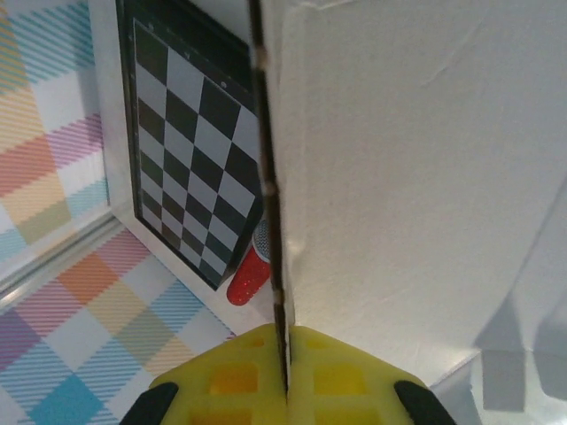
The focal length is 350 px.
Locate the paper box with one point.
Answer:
[425,177]

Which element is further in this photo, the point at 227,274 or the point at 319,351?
the point at 227,274

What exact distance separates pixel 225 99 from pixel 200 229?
0.205 meters

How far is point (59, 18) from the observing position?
37.4 cm

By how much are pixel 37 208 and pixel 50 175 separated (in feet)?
0.252

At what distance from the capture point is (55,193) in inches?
23.17

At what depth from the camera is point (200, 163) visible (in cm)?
34.7

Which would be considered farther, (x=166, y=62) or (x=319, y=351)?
(x=166, y=62)

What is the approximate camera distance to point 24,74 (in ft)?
1.280

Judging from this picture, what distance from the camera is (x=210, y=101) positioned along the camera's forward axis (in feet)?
0.934

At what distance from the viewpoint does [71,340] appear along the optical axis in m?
0.678

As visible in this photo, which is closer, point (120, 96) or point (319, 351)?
point (319, 351)

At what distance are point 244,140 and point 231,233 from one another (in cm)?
13.5

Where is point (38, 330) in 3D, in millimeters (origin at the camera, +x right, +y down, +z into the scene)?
(-465, 226, 666)

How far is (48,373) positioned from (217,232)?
1.657 ft

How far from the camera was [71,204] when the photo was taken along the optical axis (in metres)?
0.648

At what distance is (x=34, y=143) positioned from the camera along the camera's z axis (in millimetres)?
473

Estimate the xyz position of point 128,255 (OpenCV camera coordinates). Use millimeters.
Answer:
(-344, 95, 792)
